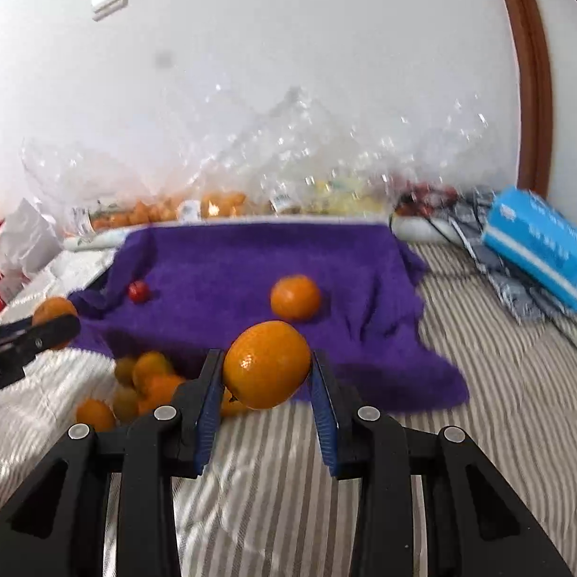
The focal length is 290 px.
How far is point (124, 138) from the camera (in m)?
0.487
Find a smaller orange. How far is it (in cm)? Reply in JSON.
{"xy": [94, 413], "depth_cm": 16.9}
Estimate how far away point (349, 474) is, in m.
0.064
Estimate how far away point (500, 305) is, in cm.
22.5
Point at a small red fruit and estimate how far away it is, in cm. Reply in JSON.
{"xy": [139, 292], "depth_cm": 29.9}
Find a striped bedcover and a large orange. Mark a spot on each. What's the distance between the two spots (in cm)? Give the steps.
Striped bedcover: pixel (286, 492), depth ~ 13.8 cm
Large orange: pixel (267, 362), depth ~ 9.9 cm
Gap in the image plane ~ 9.4 cm
Depth gap = 13.8 - 9.9 = 3.9 cm
Total distance = sqrt(gap in the image plane**2 + depth gap**2) = sqrt(9.4**2 + 3.9**2) = 10.2 cm
